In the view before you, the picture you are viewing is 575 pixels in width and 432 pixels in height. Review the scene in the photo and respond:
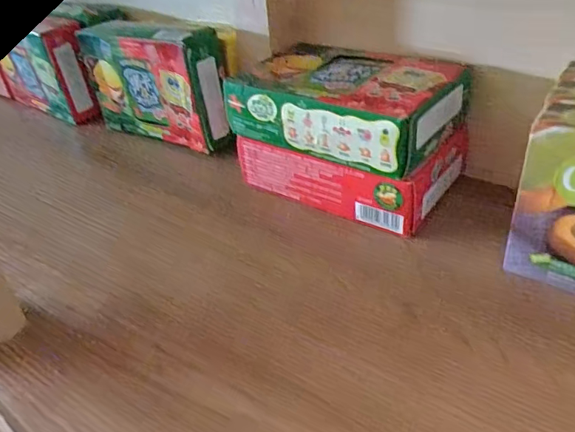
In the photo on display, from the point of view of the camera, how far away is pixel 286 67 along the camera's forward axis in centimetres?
35.3

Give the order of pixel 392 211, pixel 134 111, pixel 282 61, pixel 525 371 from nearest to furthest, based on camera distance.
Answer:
pixel 525 371, pixel 392 211, pixel 282 61, pixel 134 111

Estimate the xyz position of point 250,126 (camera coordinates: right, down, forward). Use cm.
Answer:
(-2.5, -6.1, 34.2)

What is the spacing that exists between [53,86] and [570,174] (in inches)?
18.26

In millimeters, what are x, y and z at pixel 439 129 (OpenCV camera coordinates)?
(93, -53, 306)

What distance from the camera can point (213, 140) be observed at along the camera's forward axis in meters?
0.410

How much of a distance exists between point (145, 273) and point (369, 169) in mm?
143

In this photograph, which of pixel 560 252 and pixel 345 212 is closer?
pixel 560 252

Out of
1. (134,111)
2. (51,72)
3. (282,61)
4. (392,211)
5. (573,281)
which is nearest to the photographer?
(573,281)

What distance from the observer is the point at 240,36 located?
390mm

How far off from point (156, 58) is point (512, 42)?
10.21 inches

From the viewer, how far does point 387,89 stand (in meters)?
0.297

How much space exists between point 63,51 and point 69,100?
48 mm

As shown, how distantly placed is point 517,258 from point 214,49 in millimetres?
263

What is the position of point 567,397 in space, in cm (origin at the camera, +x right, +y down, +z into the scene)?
(12.3, 8.0, 21.9)

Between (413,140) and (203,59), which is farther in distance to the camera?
(203,59)

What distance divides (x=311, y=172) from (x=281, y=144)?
0.028m

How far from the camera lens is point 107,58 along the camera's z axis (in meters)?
0.424

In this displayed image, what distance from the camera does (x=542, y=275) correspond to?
269mm

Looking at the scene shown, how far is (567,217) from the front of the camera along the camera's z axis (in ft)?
0.798

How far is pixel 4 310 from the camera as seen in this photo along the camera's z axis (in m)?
0.298

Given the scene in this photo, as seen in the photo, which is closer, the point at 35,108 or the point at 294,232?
the point at 294,232

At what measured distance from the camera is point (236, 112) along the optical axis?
13.59 inches
